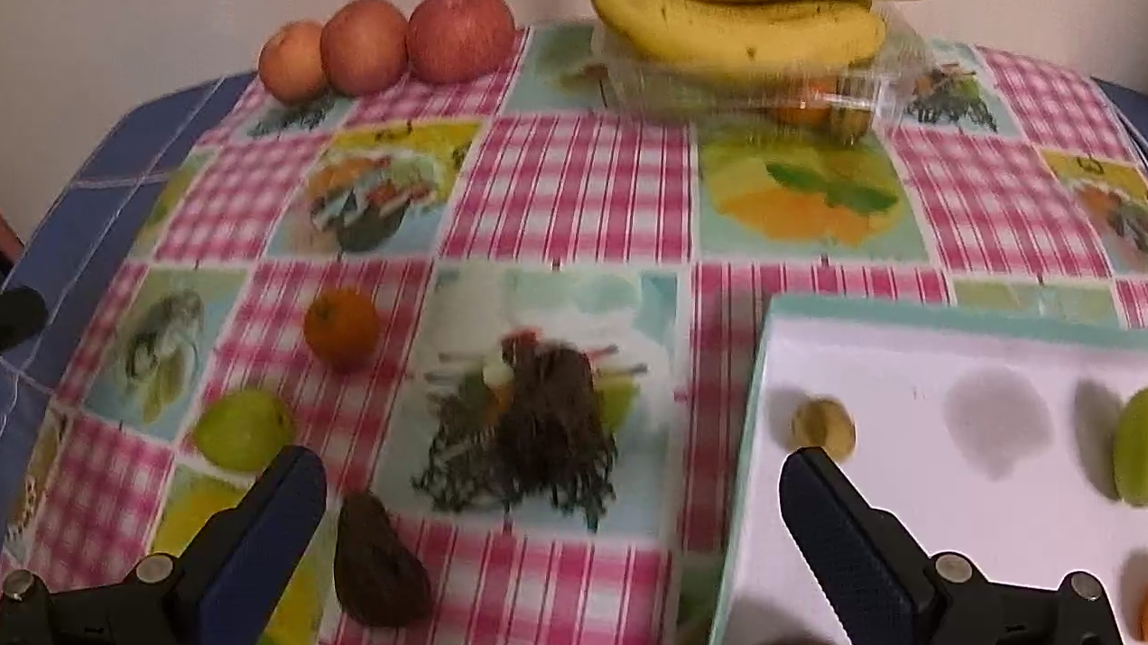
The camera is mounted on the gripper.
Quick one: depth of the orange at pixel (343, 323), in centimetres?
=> 22.9 centimetres
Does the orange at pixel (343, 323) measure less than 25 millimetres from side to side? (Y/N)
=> N
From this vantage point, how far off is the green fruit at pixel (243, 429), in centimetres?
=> 20.1 centimetres
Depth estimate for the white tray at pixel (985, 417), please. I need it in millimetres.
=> 168 millimetres
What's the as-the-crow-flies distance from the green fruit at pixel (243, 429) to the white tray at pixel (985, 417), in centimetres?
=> 30.5 centimetres
